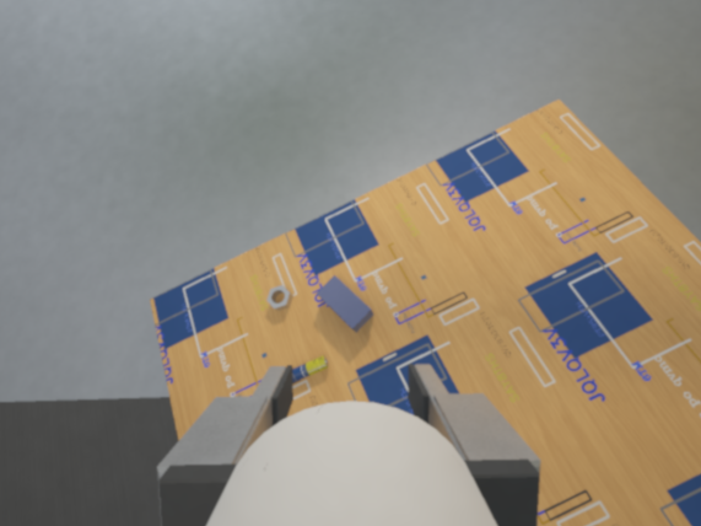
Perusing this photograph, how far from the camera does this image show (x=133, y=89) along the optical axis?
6.048 ft

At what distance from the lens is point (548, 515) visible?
0.945ft

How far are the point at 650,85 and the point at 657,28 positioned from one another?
312 mm

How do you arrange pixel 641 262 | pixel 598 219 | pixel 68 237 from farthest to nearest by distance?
pixel 68 237 > pixel 598 219 > pixel 641 262

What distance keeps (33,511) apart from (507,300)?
75.9 centimetres

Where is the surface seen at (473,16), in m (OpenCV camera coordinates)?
(0.589, -1.166, 1.588)

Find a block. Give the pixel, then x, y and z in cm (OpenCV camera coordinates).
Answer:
(345,304), at (-0.4, 4.6, 36.7)

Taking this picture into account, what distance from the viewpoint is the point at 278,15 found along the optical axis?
185.0 centimetres

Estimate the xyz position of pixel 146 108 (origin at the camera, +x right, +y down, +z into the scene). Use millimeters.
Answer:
(-1057, -801, 1766)

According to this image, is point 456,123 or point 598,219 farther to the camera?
point 456,123

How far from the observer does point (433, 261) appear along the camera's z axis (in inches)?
15.47

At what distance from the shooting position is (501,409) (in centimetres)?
32.4

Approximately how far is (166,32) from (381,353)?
2419 mm

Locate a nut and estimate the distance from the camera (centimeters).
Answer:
(274, 296), 40.7 centimeters

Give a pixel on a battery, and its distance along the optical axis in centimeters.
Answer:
[309,369], 35.9 centimeters

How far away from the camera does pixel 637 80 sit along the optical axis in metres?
1.306

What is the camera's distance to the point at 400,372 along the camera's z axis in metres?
0.354

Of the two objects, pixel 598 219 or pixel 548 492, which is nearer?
pixel 548 492

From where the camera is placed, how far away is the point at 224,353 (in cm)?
39.9

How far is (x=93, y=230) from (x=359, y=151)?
1253 millimetres
